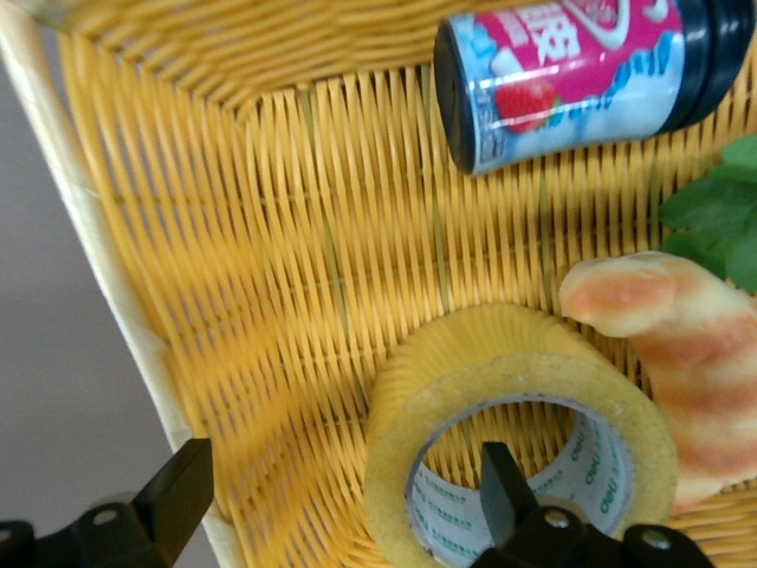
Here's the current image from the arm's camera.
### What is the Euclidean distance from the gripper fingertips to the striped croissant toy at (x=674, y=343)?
4.9 inches

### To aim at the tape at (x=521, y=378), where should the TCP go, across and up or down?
right by 2.2 inches, up by 1.2 inches

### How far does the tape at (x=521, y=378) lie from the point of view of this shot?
5.8 inches

